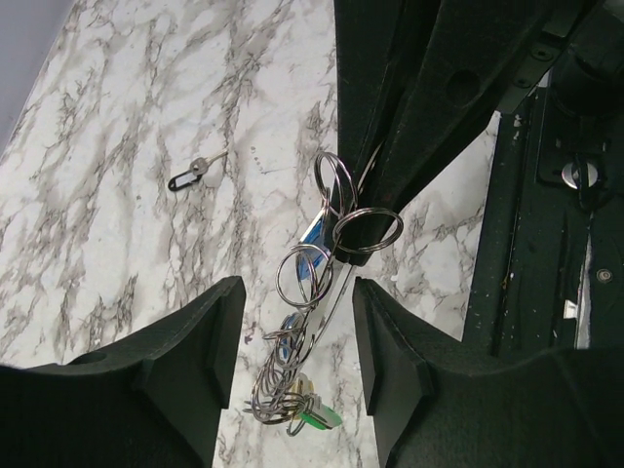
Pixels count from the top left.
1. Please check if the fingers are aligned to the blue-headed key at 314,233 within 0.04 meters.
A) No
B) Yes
B)
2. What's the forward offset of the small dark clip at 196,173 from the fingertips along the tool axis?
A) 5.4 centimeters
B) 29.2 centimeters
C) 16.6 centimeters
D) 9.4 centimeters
B)
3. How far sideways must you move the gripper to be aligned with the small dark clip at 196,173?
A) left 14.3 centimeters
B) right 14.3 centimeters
A)
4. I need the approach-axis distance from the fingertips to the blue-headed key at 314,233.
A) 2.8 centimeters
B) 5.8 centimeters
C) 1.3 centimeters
C)
